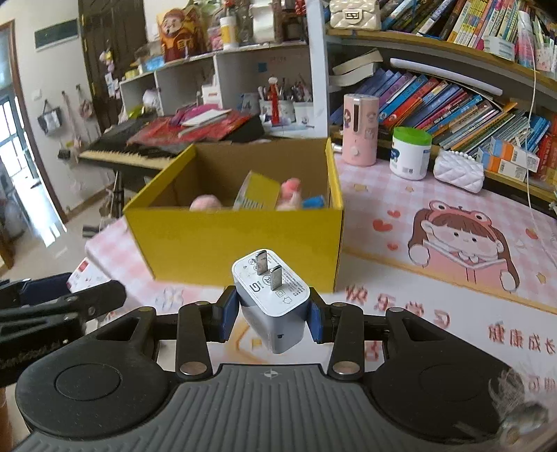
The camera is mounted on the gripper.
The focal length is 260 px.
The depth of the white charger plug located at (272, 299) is 11.4 cm.
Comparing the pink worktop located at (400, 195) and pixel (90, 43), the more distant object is pixel (90, 43).
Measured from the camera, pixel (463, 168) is 43.2 cm away.
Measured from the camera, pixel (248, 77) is 91.2 cm away.
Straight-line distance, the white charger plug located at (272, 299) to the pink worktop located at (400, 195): 44.1 cm.
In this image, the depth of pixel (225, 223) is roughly 25.0 cm.
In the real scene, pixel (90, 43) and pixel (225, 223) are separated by 257.8 cm, point to point.
